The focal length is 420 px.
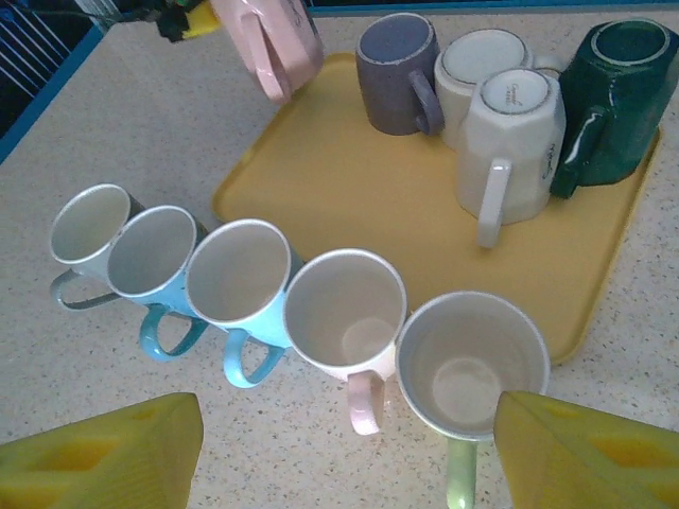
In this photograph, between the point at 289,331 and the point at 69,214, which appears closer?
the point at 289,331

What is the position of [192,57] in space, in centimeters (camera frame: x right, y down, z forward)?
(-22.4, -30.3, 62.2)

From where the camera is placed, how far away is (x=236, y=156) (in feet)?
1.637

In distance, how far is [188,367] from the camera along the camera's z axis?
385 mm

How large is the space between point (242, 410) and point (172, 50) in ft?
1.882

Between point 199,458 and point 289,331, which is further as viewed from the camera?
point 199,458

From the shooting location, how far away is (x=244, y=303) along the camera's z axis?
0.360 meters

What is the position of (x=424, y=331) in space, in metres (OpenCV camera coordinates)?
(0.054, 0.047, 0.267)

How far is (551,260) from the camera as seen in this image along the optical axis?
0.343 m

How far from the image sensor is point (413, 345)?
260mm

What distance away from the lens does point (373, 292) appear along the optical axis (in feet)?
1.028

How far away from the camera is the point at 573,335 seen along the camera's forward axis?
0.311m

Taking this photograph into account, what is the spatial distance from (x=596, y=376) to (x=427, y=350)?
5.02 inches

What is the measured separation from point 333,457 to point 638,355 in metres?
0.237

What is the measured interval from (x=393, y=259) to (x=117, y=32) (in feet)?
2.248

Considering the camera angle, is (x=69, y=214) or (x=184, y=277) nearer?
(x=184, y=277)

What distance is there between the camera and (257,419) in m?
0.347
